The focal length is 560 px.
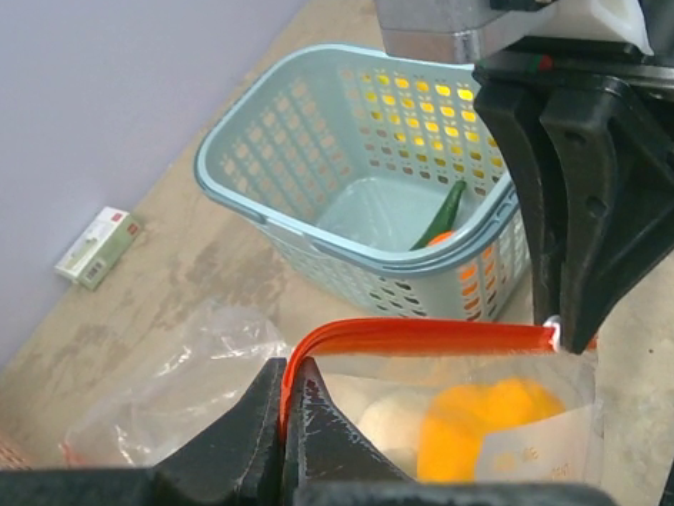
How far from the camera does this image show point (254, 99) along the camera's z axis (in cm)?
53.4

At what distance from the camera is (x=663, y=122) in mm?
193

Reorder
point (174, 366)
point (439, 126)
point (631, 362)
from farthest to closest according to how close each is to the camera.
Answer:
point (174, 366) > point (439, 126) > point (631, 362)

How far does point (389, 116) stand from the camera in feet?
1.838

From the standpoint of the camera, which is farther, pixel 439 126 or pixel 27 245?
pixel 27 245

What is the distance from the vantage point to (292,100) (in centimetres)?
56.3

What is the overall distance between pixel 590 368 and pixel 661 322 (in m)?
0.247

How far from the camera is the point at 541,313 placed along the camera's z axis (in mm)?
252

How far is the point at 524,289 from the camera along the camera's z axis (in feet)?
1.670

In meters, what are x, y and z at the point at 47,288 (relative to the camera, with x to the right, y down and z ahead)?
(-0.386, 0.047, 0.725)

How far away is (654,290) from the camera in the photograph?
0.468 meters

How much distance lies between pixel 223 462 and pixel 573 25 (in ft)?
0.544

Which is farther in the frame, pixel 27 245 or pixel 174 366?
pixel 27 245

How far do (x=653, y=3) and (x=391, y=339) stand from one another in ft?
0.482

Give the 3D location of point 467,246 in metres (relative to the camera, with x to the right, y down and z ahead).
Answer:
(0.081, -0.004, 0.346)

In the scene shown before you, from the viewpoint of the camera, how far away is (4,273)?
0.678 m

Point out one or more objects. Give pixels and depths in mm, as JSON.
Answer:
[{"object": "light blue basket", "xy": [286, 219], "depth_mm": 424}, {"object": "long green vegetable", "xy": [441, 213], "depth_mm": 554}]

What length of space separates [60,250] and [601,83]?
716mm
